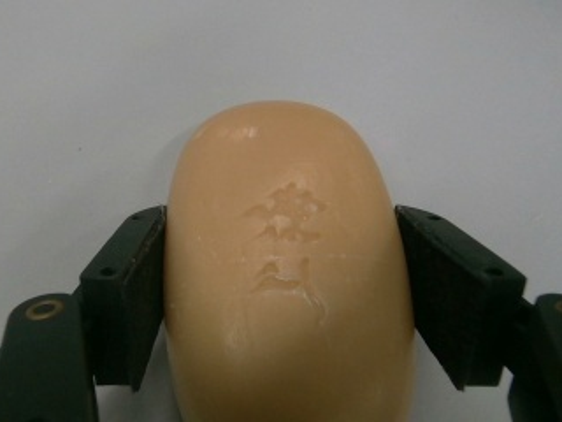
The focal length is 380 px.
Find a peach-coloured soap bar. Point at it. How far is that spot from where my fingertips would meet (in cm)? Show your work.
Where the fingertips would meet: pixel (273, 236), depth: about 11.4 cm
Peach-coloured soap bar: pixel (290, 322), depth: about 7.0 cm
Ahead = object depth - fingertip depth = 7.0 - 11.4 = -4.4 cm
Right of the fingertips: about 0.0 cm
Down from the fingertips: about 1.3 cm
Total distance = sqrt(ahead^2 + right^2 + down^2) = sqrt((-4.4)^2 + 0.0^2 + 1.3^2) = 4.6 cm
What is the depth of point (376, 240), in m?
0.081
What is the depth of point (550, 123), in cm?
12.7
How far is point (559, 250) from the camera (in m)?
0.111
